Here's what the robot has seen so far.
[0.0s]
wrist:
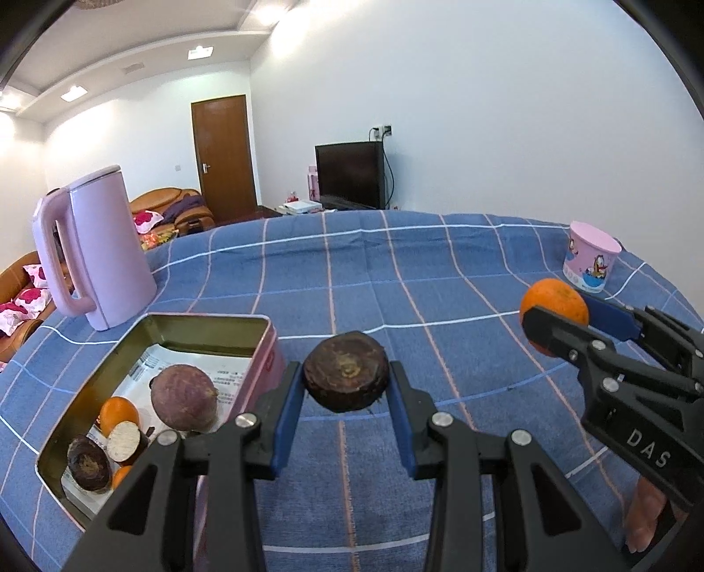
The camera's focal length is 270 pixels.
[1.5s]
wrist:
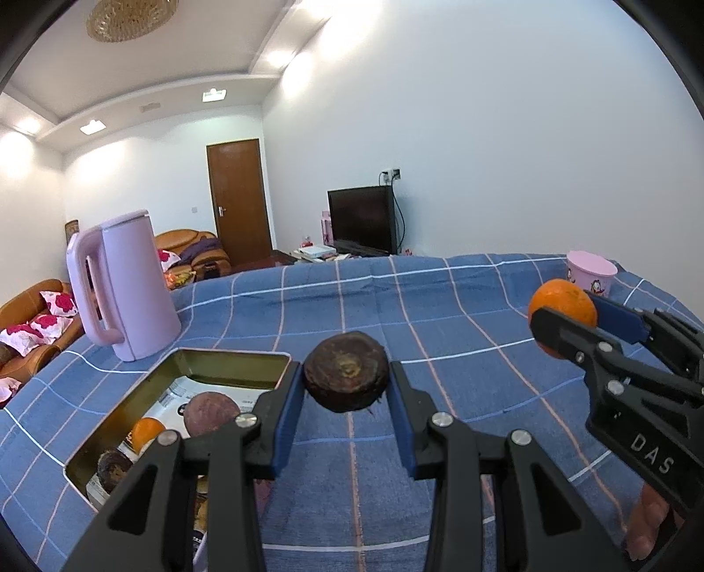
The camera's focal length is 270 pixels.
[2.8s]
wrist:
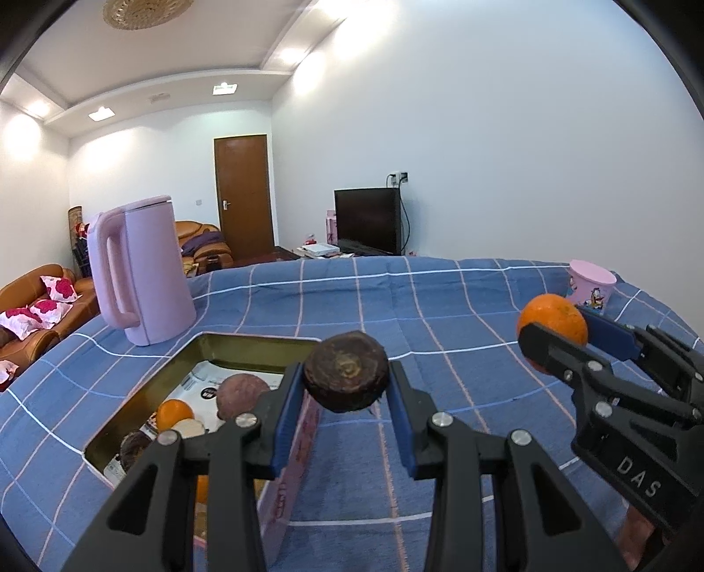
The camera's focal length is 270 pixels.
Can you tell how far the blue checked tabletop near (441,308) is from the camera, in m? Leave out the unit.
0.398
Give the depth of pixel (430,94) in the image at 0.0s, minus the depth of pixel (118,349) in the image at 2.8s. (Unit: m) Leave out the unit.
0.754
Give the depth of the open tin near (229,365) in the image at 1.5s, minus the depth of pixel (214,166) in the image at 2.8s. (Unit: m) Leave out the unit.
-3.207
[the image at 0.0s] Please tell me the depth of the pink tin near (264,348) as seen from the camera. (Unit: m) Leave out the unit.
0.178
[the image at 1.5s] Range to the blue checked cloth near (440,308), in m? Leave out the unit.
0.382
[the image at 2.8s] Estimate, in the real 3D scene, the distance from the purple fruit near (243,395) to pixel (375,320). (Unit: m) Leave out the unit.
0.233
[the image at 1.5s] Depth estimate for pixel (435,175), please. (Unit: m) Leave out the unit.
1.347
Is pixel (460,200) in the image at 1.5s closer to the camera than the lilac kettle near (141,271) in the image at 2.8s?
No.
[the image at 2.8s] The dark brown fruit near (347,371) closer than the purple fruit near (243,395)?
Yes.
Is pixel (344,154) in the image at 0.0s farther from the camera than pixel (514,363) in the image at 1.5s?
Yes.
